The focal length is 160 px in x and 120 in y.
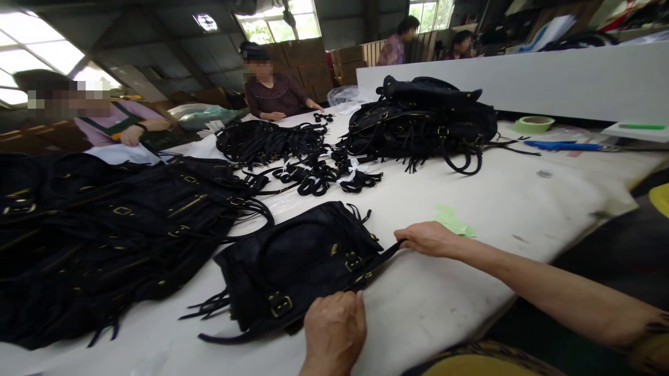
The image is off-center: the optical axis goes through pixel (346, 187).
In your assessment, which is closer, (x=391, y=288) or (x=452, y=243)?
(x=452, y=243)

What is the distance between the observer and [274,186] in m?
0.649

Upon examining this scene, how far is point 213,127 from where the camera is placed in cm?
187.4

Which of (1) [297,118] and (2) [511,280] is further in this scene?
(1) [297,118]

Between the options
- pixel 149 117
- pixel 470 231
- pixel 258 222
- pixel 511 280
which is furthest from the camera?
pixel 149 117

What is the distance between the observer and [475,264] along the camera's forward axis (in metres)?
0.256

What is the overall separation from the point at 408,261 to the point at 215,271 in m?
0.473

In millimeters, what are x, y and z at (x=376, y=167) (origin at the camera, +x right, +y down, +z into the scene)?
(121, -108, 655)

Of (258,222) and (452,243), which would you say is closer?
(452,243)

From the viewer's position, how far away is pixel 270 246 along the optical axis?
356 mm

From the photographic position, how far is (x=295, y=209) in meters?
0.548

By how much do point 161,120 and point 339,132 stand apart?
1127mm

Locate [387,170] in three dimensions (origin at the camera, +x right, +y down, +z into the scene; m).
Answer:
(0.161, -0.091, 0.633)

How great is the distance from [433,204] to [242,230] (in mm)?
578

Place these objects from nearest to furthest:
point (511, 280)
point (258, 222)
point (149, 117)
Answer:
point (511, 280) < point (258, 222) < point (149, 117)

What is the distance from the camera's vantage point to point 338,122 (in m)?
1.193

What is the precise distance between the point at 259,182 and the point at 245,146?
39.6cm

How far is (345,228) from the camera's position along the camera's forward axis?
37.1 centimetres

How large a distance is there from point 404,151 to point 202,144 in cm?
122.8

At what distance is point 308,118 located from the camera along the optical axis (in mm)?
1308

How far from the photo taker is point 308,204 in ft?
1.834

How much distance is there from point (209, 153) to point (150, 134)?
711 mm

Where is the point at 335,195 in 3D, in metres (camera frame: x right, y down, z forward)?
(-0.038, 0.033, 0.562)
